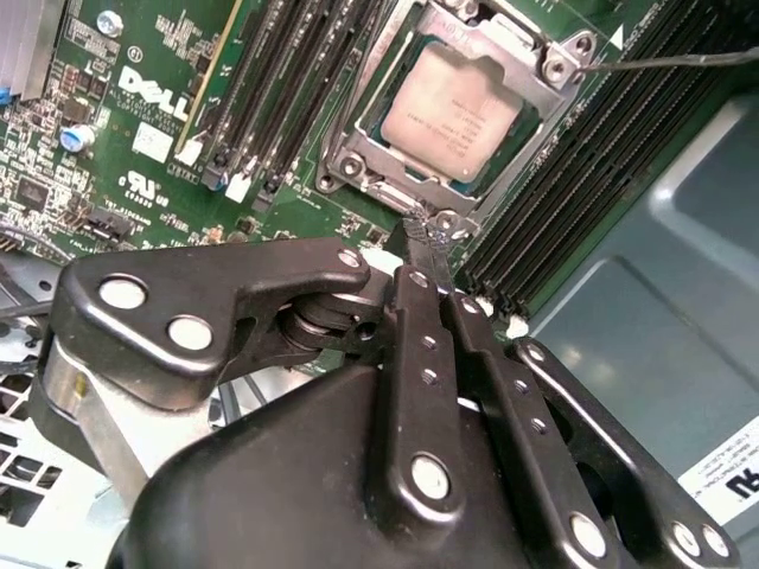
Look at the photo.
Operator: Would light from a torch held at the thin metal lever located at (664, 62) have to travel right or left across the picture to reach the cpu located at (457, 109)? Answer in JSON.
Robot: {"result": "left"}
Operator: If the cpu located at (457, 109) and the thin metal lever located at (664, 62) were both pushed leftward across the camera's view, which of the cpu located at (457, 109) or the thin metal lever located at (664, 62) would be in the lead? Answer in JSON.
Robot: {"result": "the cpu"}
